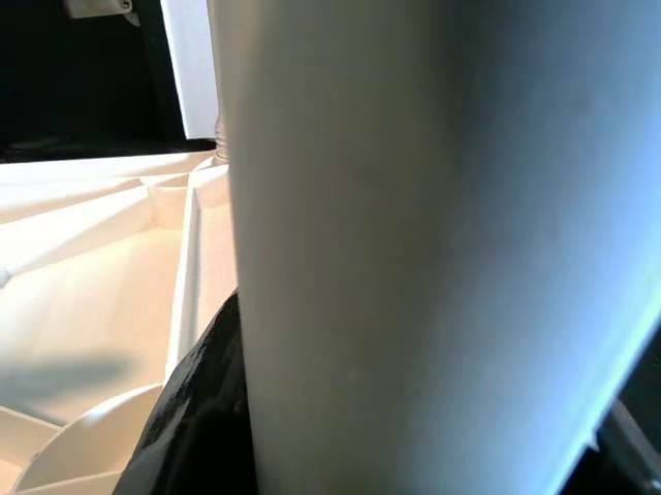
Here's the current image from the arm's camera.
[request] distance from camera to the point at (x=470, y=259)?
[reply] 5.0 centimetres.
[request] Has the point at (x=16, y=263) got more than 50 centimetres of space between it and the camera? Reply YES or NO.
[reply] NO.
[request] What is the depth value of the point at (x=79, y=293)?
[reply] 34.1 centimetres.
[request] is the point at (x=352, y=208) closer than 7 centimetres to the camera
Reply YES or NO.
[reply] YES.
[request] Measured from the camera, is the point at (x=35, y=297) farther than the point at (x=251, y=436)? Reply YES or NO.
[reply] YES.
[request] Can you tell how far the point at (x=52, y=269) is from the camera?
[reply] 36.7 centimetres.
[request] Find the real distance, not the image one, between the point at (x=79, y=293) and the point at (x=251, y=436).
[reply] 34.0 centimetres.
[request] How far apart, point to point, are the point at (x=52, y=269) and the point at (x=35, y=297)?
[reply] 3.8 centimetres.
